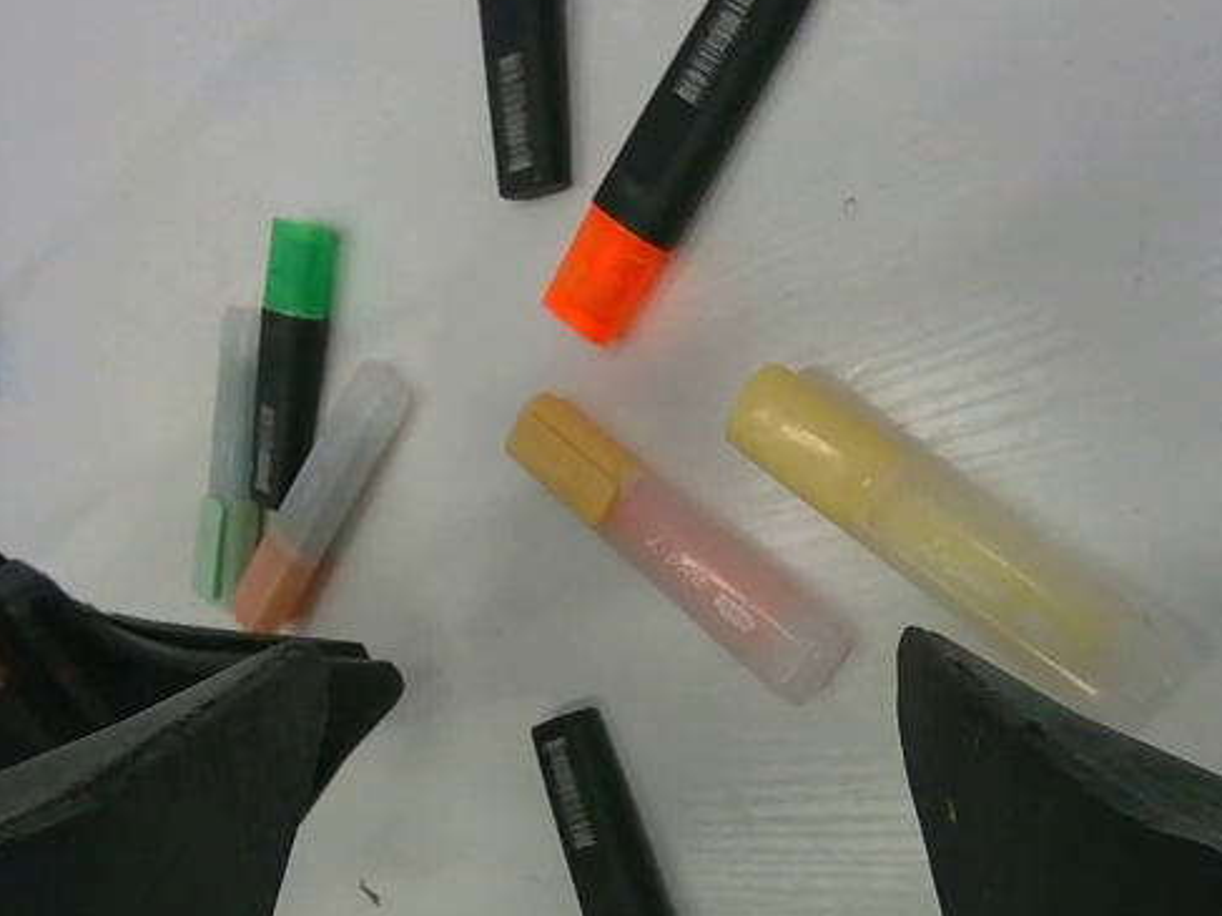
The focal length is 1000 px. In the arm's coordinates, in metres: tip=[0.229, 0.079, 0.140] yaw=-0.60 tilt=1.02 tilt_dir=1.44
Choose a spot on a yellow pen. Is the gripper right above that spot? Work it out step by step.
Yellow pen: pixel (1097, 653)
Spot straight below the gripper: (900, 599)
Error right in the picture ≈ 0.046 m
Error up in the picture ≈ -0.009 m
Picture right, in the arm's axes = (cos(yaw), sin(yaw)) = (cos(-0.60), sin(-0.60)) = (0.825, -0.565)
Picture up, in the arm's axes = (-sin(yaw), cos(yaw)) = (0.565, 0.825)
Move = error right × picture right + error up × picture up = 0.046 × (0.825, -0.565) + (-0.009) × (0.565, 0.825) = (0.033, -0.033) m
New position = tip + move = (0.229, 0.079) + (0.033, -0.033) = (0.262, 0.046) m
Length of the move = √(0.033² + (-0.033)²) = 0.047 m
Lined up (within 0.02 m)? 0.047 ≥ 0.02, so no
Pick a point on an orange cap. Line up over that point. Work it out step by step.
Orange cap: pixel (605, 277)
Spot straight below the gripper: (900, 599)
Error right in the picture ≈ -0.073 m
Error up in the picture ≈ 0.085 m
Picture right, in the arm's axes = (cos(yaw), sin(yaw)) = (cos(-0.60), sin(-0.60)) = (0.825, -0.565)
Picture up, in the arm's axes = (-sin(yaw), cos(yaw)) = (0.565, 0.825)
Move = error right × picture right + error up × picture up = -0.073 × (0.825, -0.565) + 0.085 × (0.565, 0.825) = (-0.012, 0.111) m
New position = tip + move = (0.229, 0.079) + (-0.012, 0.111) = (0.217, 0.190) m
Length of the move = √((-0.012)² + 0.111²) = 0.112 m
Lined up before the move (within 0.02 m)? 0.112 ≥ 0.02, so no
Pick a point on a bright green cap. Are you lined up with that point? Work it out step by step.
Bright green cap: pixel (299, 282)
Spot straight below the gripper: (900, 599)
Error right in the picture ≈ -0.206 m
Error up in the picture ≈ 0.104 m
Picture right, in the arm's axes = (cos(yaw), sin(yaw)) = (cos(-0.60), sin(-0.60)) = (0.825, -0.565)
Picture up, in the arm's axes = (-sin(yaw), cos(yaw)) = (0.565, 0.825)
Move = error right × picture right + error up × picture up = -0.206 × (0.825, -0.565) + 0.104 × (0.565, 0.825) = (-0.111, 0.202) m
New position = tip + move = (0.229, 0.079) + (-0.111, 0.202) = (0.118, 0.281) m
Length of the move = √((-0.111)² + 0.202²) = 0.230 m
Lined up (within 0.02 m)? 0.230 ≥ 0.02, so no
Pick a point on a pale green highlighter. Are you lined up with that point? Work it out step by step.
Pale green highlighter: pixel (227, 520)
Spot straight below the gripper: (900, 599)
Error right in the picture ≈ -0.260 m
Error up in the picture ≈ 0.022 m
Picture right, in the arm's axes = (cos(yaw), sin(yaw)) = (cos(-0.60), sin(-0.60)) = (0.825, -0.565)
Picture up, in the arm's axes = (-sin(yaw), cos(yaw)) = (0.565, 0.825)
Move = error right × picture right + error up × picture up = -0.260 × (0.825, -0.565) + 0.022 × (0.565, 0.825) = (-0.202, 0.165) m
New position = tip + move = (0.229, 0.079) + (-0.202, 0.165) = (0.027, 0.244) m
Length of the move = √((-0.202)² + 0.165²) = 0.261 m
Lined up (within 0.02 m)? 0.261 ≥ 0.02, so no
